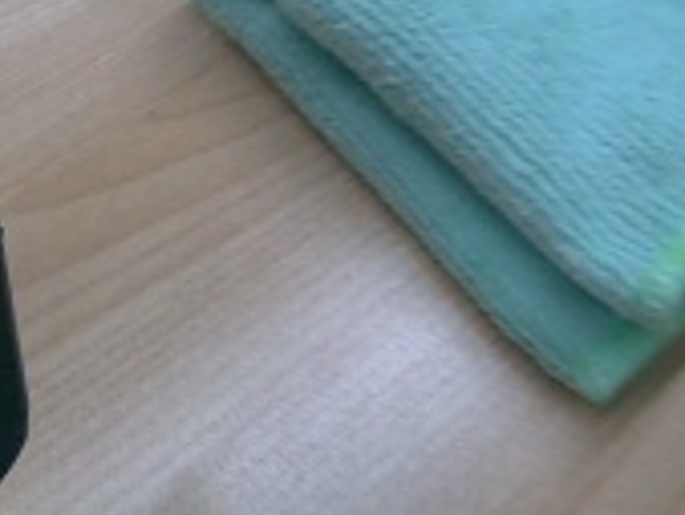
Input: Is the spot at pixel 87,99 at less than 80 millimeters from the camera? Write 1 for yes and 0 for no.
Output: 0
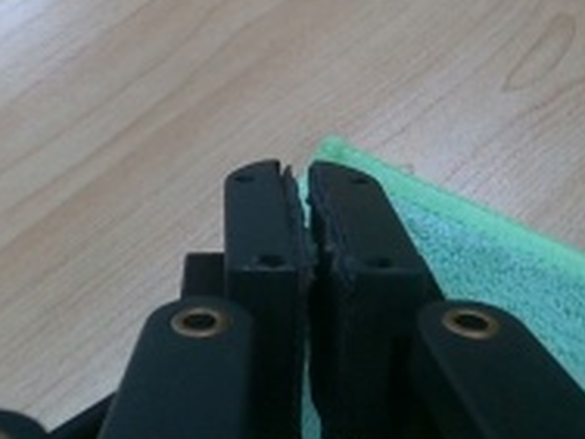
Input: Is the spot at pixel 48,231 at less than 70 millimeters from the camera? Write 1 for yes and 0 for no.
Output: 0
